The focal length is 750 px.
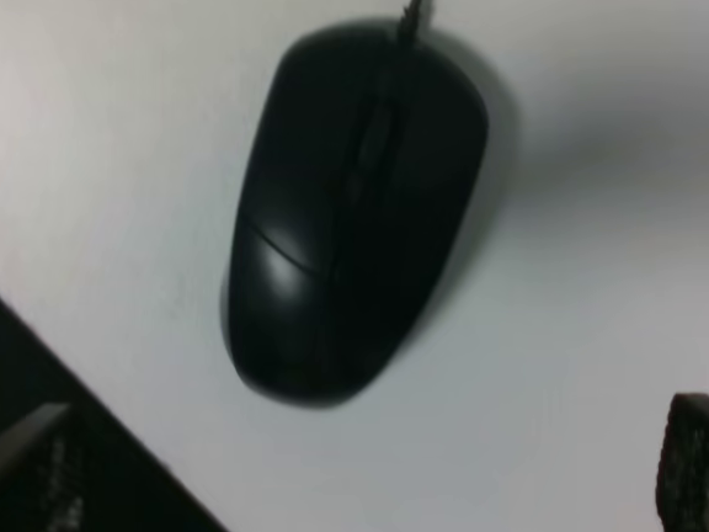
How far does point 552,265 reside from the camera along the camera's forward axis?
8.94 inches

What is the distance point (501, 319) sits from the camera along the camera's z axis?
233mm

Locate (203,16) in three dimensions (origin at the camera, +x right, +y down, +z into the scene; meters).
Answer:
(-0.041, -0.068, 0.205)

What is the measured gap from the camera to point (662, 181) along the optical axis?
21.8cm

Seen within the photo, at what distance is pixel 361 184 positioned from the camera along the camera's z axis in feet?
0.598

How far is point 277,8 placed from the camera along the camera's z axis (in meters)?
0.204

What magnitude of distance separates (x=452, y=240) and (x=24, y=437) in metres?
0.118

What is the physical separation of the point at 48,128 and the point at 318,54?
0.280 feet

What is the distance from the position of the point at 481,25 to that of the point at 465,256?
6.6 cm

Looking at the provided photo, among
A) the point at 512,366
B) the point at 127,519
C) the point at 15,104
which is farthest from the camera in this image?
the point at 127,519

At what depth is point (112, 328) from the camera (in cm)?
23.7

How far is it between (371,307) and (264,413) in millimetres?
75

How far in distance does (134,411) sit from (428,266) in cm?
11.6

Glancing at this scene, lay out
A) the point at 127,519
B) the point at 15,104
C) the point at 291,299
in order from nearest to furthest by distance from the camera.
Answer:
the point at 291,299
the point at 15,104
the point at 127,519

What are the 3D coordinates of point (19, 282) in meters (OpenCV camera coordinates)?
(-0.103, 0.005, 0.232)

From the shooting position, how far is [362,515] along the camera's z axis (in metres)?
0.259

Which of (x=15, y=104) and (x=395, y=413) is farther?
(x=395, y=413)

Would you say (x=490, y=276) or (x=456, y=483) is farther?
(x=456, y=483)

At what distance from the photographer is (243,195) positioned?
194 mm

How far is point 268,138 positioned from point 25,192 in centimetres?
8.4

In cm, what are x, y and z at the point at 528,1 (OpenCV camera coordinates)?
(4.6, -7.1, 20.3)

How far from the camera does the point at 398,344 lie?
204 millimetres

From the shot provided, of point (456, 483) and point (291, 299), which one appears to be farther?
point (456, 483)
